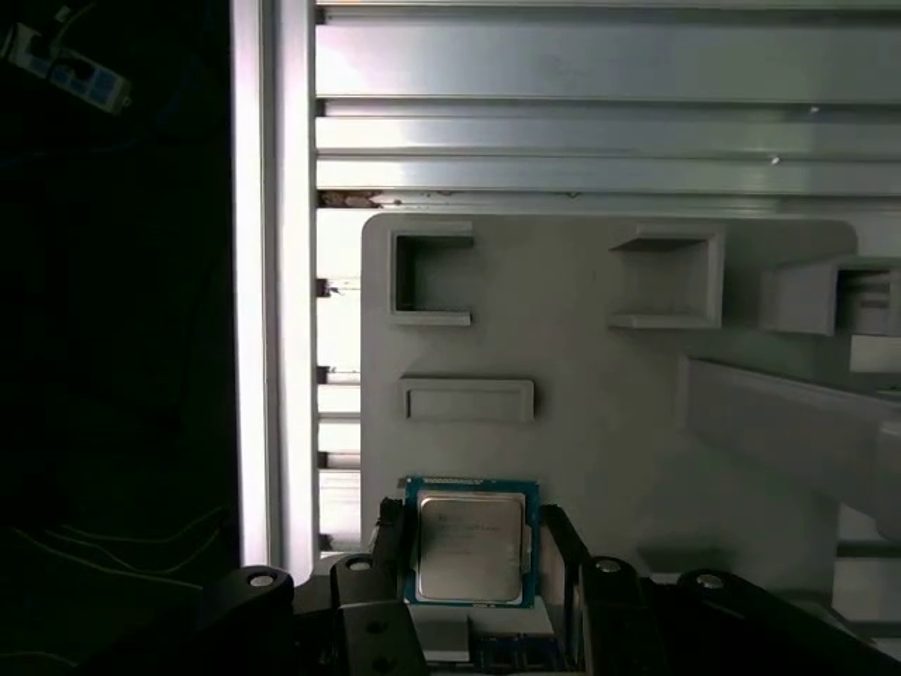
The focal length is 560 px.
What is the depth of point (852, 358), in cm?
25.2
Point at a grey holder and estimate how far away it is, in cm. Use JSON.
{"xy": [670, 261], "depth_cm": 24.1}
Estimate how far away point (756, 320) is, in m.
0.244
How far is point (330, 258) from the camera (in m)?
0.253
